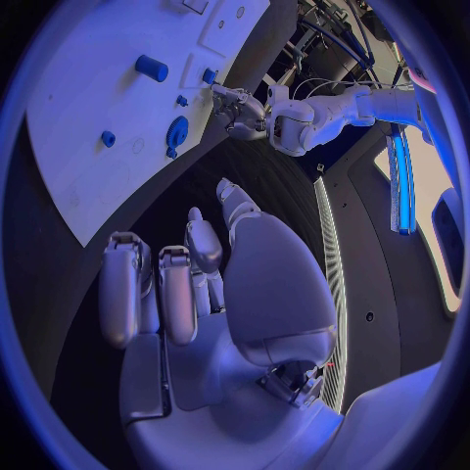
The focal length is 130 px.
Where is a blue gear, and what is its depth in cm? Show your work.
Position in the image: (176, 134)
Edges: (166, 154), (184, 118)
Apparent size = √((184 - 166)² + (154 - 118)²) = 40 px
True size ≈ 7.4 cm
Depth = focal length × true size / apparent size = 130 × 7.4 / 40 = 24.1 cm
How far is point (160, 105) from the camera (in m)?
0.15
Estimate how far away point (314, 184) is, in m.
2.36
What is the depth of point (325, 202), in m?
1.92
